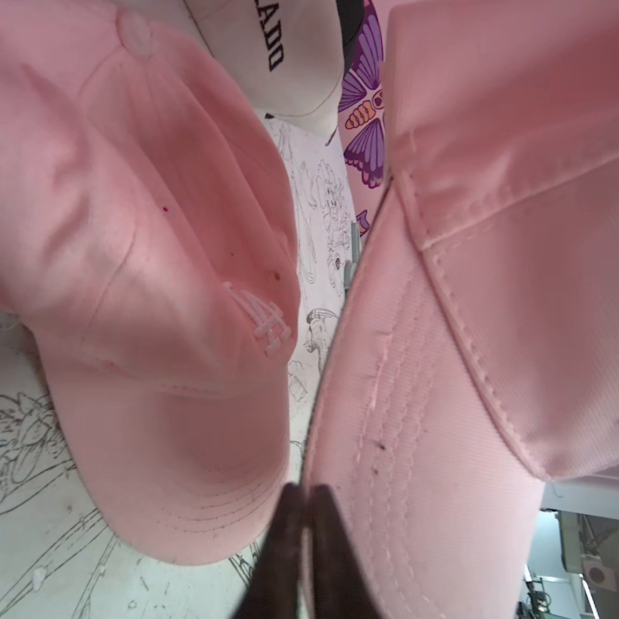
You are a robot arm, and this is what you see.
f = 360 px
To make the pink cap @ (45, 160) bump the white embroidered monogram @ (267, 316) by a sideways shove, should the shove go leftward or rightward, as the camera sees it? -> rightward
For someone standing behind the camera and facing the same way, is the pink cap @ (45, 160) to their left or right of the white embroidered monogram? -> left
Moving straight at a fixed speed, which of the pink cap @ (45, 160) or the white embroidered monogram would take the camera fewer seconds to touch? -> the pink cap
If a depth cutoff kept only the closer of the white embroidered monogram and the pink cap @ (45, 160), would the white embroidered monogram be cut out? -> yes
